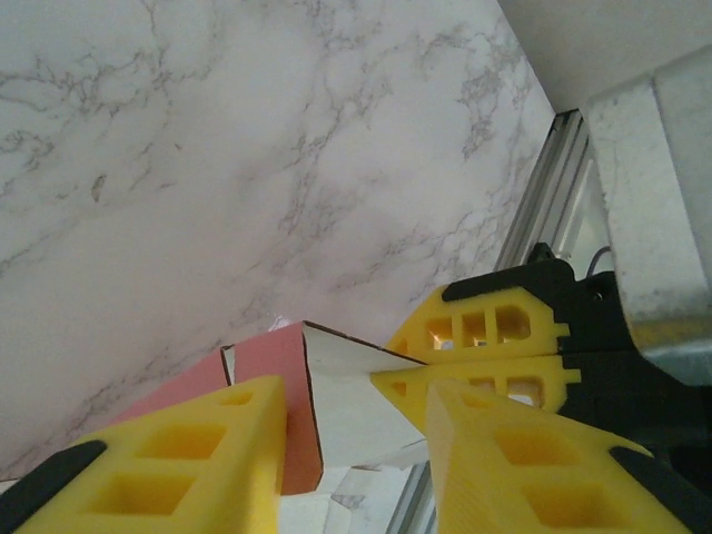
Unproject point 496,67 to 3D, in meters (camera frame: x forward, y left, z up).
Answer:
(0.458, -0.150, 0.209)

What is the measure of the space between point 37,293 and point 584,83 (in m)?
0.619

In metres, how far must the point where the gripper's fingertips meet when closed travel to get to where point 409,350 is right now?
0.047

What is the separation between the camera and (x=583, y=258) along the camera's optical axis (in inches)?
23.18

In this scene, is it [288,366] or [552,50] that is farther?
[552,50]

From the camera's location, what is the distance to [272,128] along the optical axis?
0.285 m

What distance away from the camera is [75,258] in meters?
0.214

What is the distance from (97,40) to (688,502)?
0.281m

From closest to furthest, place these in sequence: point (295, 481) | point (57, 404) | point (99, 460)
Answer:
point (99, 460)
point (295, 481)
point (57, 404)

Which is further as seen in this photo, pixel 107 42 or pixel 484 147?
pixel 484 147

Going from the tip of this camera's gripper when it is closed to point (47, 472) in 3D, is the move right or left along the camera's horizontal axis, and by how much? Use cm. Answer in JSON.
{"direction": "left", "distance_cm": 4.2}

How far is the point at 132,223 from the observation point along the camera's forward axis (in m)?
0.231

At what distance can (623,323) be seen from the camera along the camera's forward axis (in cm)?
10.6

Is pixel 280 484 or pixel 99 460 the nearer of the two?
pixel 99 460

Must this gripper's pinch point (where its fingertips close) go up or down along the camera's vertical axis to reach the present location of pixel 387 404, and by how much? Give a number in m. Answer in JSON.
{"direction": "down", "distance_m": 0.022}

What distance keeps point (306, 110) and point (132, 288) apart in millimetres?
164

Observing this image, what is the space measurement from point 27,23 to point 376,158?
0.736 feet

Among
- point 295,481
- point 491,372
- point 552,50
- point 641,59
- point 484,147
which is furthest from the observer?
point 552,50

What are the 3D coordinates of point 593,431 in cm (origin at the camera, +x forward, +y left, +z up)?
(6.8, -3.8, -2.6)

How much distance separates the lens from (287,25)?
0.966 feet

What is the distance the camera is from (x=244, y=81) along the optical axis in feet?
0.896

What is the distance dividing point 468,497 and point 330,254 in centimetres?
25.6

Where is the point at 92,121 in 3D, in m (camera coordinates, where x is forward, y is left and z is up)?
(0.220, 0.133, 0.073)

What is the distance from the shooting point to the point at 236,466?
6.1cm

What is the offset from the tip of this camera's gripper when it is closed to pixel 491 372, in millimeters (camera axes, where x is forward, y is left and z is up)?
(24, -36, 0)

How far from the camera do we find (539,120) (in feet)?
1.687

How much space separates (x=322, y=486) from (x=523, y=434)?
27.1cm
